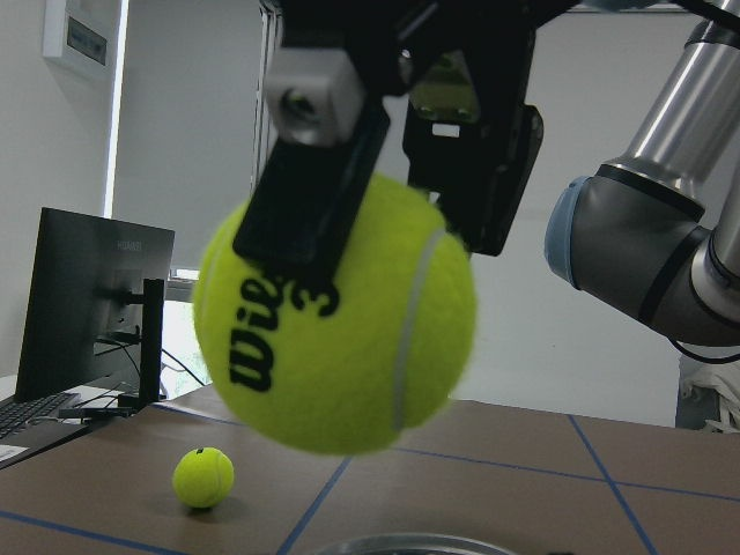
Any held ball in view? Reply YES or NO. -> YES
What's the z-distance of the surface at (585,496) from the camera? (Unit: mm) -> 766 millimetres
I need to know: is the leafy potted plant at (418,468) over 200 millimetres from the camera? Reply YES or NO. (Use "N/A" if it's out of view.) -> N/A
